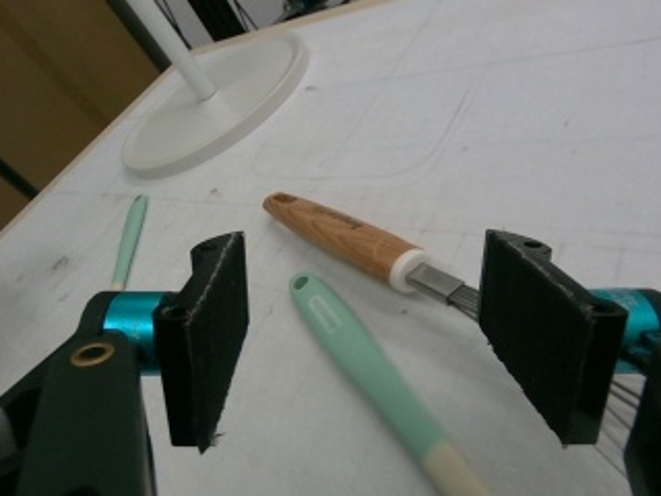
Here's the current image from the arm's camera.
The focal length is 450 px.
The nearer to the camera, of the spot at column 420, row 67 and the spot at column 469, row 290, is the spot at column 469, row 290.
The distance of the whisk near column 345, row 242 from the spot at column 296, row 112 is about 18.8 cm.
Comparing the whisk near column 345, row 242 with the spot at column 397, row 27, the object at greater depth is the spot at column 397, row 27.
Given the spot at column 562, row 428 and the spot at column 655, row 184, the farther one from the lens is the spot at column 655, row 184.
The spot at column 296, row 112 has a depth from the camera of 34.6 cm.
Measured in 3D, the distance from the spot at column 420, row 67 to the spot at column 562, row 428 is 27.3 cm.
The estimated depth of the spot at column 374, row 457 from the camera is 15.0 cm.
